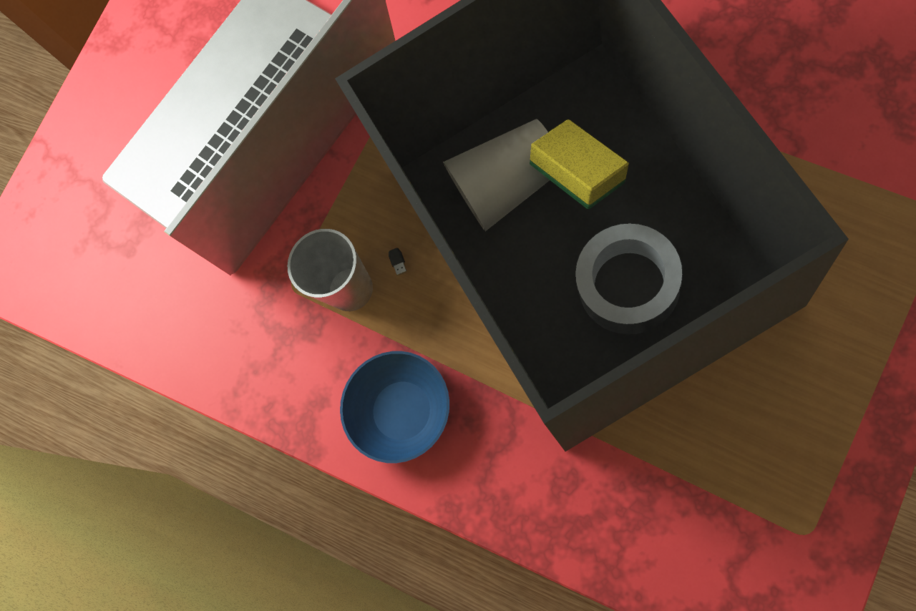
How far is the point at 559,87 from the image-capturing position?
1.111 meters

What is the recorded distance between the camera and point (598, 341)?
3.355 ft

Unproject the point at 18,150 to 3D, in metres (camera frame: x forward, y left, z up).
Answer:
(2.215, 1.045, 0.368)

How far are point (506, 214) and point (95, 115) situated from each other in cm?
57.6

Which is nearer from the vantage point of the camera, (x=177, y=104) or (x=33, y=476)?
(x=177, y=104)

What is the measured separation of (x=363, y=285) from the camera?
1.043 meters

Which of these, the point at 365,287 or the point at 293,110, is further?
the point at 365,287

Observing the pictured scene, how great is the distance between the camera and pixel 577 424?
887 mm

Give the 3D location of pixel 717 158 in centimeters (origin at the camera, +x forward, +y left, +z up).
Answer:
(95.6, -26.6, 15.1)

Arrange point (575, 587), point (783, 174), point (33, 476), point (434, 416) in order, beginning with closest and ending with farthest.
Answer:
point (783, 174) → point (575, 587) → point (434, 416) → point (33, 476)

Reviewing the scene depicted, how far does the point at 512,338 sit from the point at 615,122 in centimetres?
28.2

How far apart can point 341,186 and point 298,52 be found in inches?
7.54

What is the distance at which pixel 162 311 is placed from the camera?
3.741 feet

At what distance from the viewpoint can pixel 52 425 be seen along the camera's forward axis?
201.0 cm

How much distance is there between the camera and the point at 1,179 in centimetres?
220.2

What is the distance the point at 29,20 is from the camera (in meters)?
1.964

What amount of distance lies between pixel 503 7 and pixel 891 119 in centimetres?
45.0
